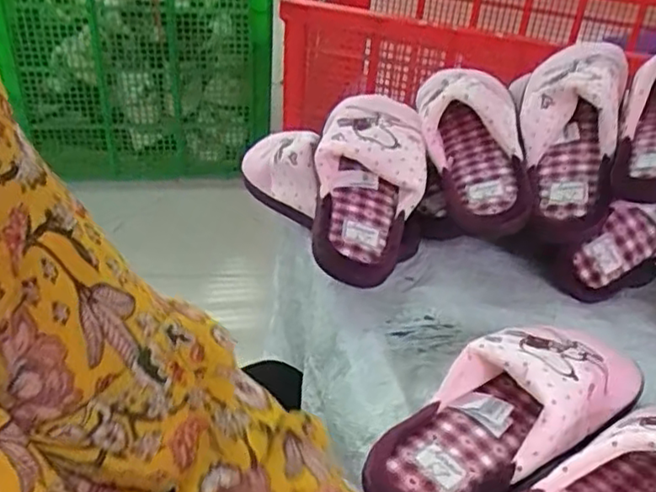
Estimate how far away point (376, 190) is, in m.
0.58
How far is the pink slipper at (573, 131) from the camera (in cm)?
64.3
